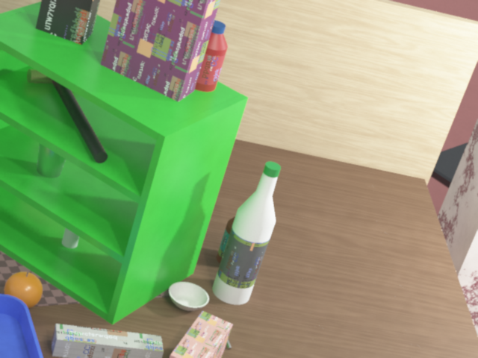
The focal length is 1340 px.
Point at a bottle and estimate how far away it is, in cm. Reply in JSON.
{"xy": [247, 242], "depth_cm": 254.7}
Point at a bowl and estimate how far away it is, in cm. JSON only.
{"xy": [188, 296], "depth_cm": 259.3}
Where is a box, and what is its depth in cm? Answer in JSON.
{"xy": [103, 343], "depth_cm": 234.5}
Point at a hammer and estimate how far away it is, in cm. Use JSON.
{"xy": [74, 114], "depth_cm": 247.6}
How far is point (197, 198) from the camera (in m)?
2.506
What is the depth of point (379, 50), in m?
3.103
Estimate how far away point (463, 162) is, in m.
3.443
